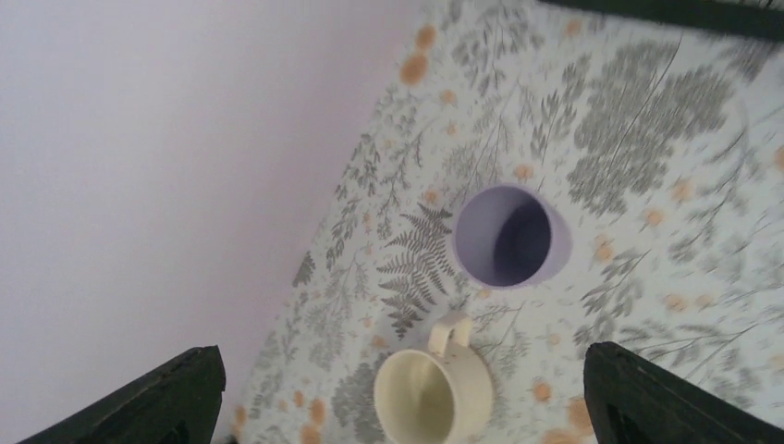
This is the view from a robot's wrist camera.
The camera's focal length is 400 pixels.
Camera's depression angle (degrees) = 52 deg
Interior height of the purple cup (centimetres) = 10.0 cm
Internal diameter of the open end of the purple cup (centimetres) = 7.1 cm
